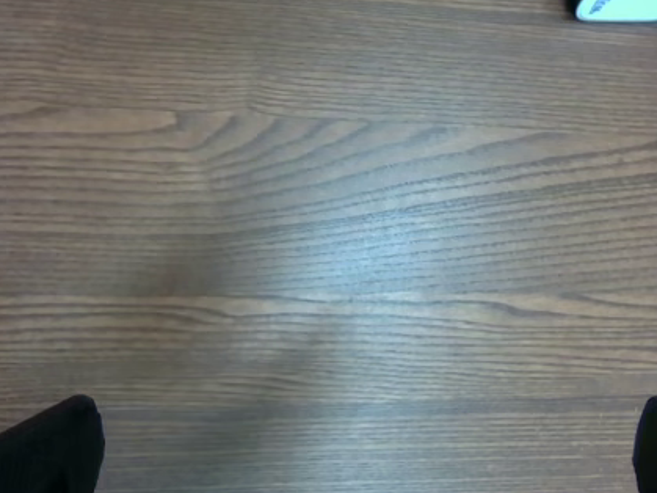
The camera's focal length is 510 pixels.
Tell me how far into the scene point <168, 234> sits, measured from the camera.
about 33.7cm
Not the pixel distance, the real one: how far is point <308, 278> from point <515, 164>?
about 17.0cm
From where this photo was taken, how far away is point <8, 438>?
about 7.7cm
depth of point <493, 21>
about 36.9cm
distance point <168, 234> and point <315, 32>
about 17.2cm
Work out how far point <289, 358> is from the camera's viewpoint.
about 33.6cm
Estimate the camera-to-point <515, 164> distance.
about 36.1cm
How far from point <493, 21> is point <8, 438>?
about 39.0cm
